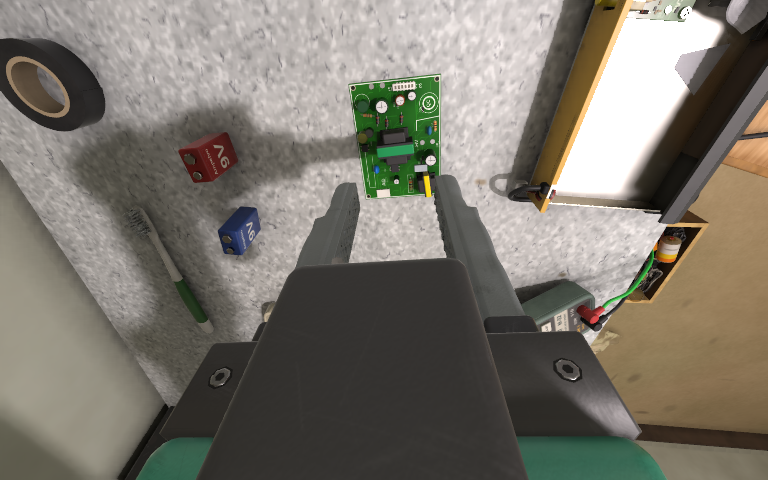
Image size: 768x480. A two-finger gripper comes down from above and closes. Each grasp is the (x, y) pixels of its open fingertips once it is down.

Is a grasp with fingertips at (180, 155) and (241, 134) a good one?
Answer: Yes

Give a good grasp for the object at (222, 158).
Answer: [[179, 145], [249, 159]]

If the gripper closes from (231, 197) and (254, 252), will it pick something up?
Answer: Yes

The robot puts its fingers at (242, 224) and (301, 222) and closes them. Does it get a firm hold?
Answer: No

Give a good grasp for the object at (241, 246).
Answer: [[222, 220], [264, 232]]

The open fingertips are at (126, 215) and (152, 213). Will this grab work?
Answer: No

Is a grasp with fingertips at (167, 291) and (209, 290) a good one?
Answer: Yes

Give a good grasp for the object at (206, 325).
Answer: [[166, 276], [192, 276]]

